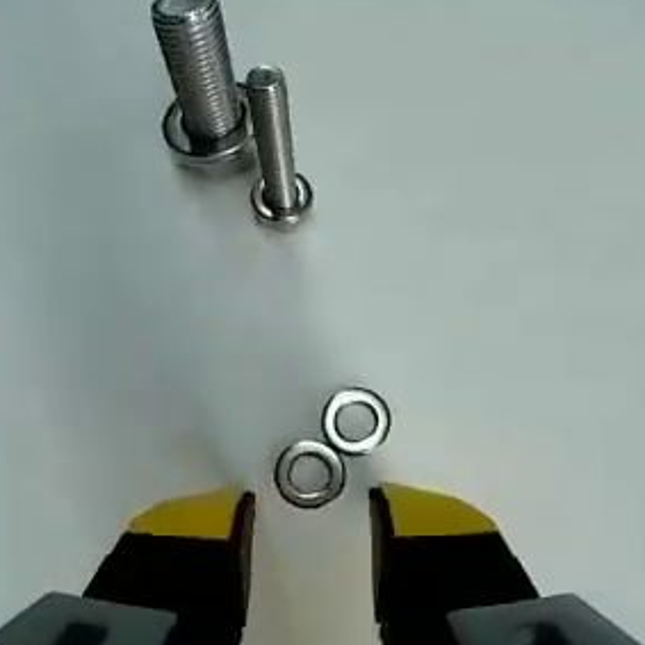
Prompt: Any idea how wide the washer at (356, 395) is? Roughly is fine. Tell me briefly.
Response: I'd estimate 20 mm.

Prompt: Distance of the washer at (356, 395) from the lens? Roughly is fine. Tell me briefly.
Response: 137 mm.

